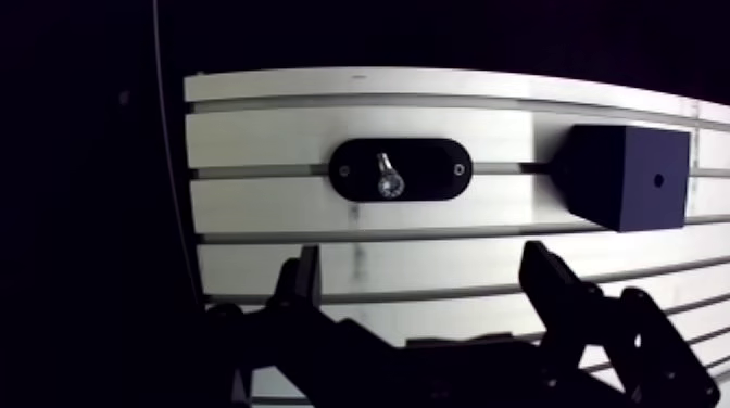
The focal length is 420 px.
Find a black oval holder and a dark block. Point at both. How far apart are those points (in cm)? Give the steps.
Black oval holder: at (429, 161), depth: about 29.1 cm
Dark block: at (619, 167), depth: about 24.1 cm
Offset in the image plane: about 12.8 cm
Depth offset = 29.1 - 24.1 = 5.0 cm
Distance = sqrt(offset in the image plane^2 + depth offset^2) = sqrt(12.8^2 + 5.0^2) = 13.7 cm
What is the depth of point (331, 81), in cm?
28.9
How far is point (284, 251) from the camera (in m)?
0.312
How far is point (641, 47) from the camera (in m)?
0.292
